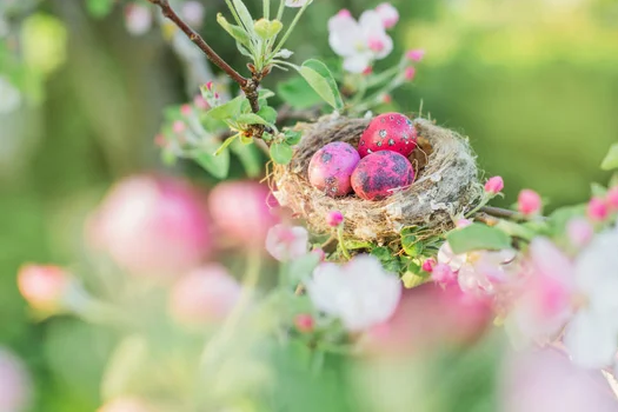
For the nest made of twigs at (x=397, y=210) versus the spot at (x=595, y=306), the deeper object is the nest made of twigs at (x=397, y=210).
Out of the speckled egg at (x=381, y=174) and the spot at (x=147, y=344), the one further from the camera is the speckled egg at (x=381, y=174).
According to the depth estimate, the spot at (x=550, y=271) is 343 mm from the camera.
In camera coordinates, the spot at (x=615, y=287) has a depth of 339 mm.
